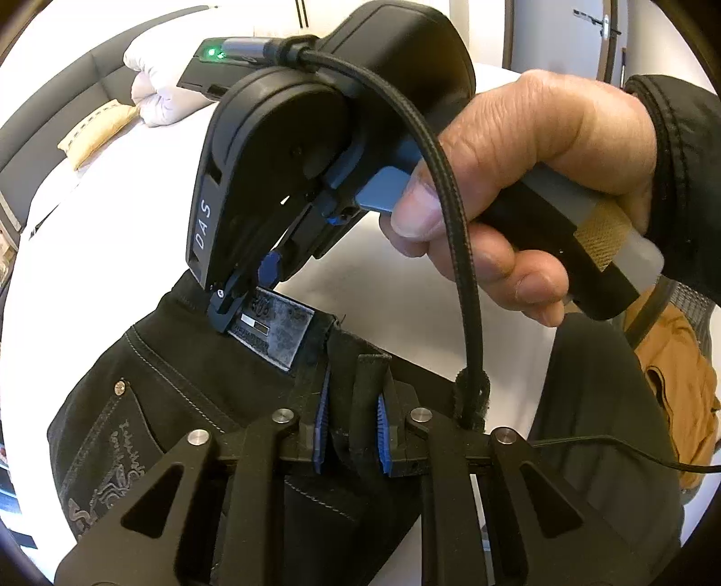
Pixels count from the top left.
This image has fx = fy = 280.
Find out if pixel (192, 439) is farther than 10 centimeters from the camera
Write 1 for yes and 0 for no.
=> 0
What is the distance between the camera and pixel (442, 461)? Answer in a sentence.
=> Pixel (442, 461) sits about 6.0 centimeters away.
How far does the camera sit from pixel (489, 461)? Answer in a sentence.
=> It's about 6.4 centimeters away.
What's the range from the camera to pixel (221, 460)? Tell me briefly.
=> 6.4 centimeters.
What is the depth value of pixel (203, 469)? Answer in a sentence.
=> The depth is 5.5 centimeters.
